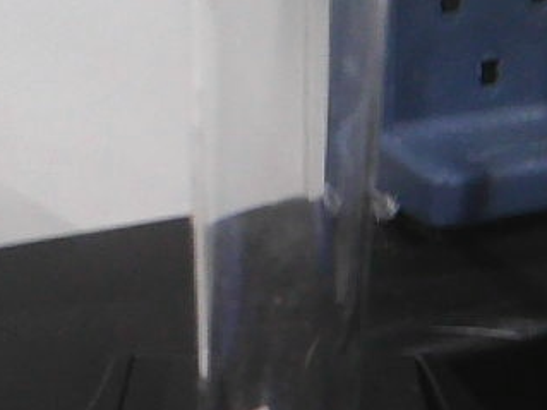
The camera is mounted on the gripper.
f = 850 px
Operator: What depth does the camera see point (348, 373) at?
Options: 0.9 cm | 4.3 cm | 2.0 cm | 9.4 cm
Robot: 9.4 cm
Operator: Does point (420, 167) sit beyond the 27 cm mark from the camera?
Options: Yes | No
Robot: Yes
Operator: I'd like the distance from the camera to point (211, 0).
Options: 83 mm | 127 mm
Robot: 83 mm
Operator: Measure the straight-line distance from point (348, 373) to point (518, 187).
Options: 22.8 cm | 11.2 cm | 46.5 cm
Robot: 46.5 cm
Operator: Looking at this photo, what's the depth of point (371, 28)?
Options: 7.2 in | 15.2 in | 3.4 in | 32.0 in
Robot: 3.4 in
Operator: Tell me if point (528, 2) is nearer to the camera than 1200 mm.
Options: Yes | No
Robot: Yes
